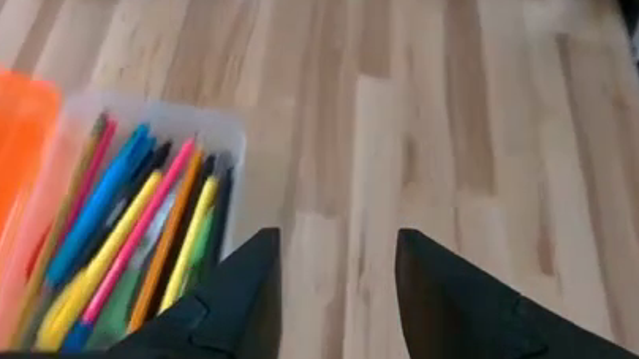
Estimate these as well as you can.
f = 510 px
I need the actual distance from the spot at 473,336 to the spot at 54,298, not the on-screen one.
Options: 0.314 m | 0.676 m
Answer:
0.314 m
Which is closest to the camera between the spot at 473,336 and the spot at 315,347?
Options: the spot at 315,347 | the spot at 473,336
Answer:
the spot at 473,336
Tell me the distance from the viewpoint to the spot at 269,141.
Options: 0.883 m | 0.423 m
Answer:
0.423 m
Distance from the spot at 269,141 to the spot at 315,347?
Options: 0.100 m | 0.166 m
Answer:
0.166 m
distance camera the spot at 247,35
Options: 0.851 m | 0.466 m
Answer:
0.466 m
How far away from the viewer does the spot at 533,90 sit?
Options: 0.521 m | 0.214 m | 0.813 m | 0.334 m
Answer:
0.521 m
